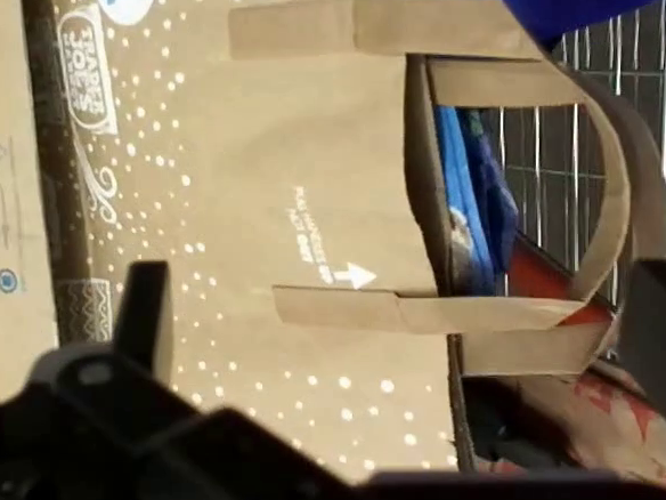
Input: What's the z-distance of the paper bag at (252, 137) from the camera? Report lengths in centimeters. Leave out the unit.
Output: 33.0
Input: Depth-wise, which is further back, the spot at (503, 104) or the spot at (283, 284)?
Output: spot at (283, 284)
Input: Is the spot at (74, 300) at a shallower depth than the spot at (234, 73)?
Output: no
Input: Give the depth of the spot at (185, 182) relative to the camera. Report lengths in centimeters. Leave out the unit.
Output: 35.4
